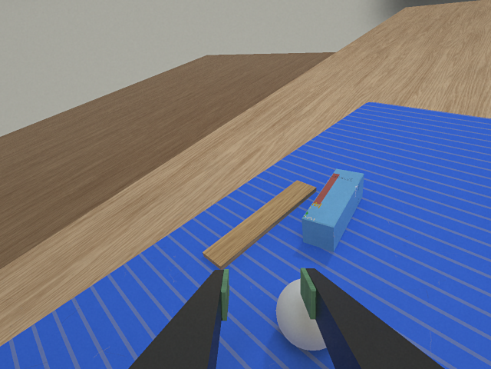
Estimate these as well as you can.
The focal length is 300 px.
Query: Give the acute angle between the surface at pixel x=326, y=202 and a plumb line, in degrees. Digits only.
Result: 90
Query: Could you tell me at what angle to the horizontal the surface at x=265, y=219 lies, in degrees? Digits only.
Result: 0
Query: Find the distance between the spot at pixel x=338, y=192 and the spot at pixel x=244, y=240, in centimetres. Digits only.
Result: 9
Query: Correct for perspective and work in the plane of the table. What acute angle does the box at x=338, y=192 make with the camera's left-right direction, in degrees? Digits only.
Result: 56
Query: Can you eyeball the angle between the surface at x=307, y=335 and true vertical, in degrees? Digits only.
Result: 22
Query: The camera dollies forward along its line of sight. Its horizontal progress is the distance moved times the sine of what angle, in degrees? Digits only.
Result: 56
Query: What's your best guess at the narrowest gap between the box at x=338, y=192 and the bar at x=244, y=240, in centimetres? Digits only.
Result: 2
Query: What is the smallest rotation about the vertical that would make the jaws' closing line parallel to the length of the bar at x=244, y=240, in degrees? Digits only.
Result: 43
